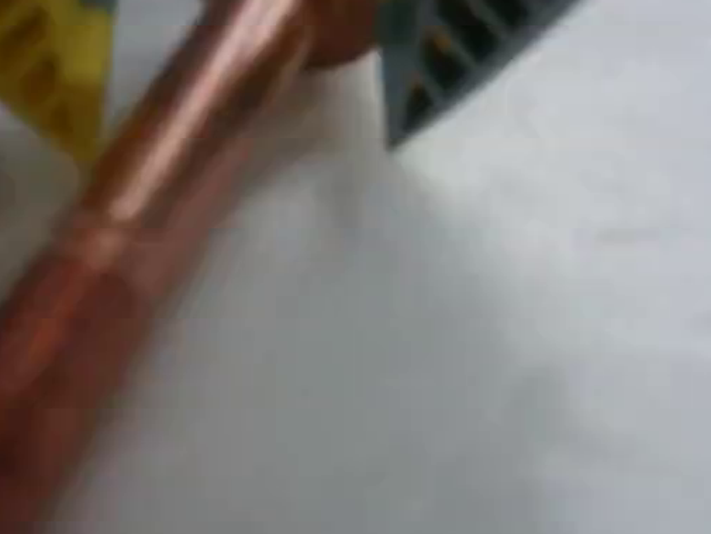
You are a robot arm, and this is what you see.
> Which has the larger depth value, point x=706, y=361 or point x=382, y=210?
Point x=706, y=361
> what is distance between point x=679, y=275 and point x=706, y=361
About 2.7 cm
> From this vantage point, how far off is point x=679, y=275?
About 11.7 cm
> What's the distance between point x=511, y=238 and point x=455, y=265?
About 1.1 cm
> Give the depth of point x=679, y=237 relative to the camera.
About 11.2 cm
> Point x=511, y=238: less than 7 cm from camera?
Nope
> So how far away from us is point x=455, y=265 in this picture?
About 11.4 cm
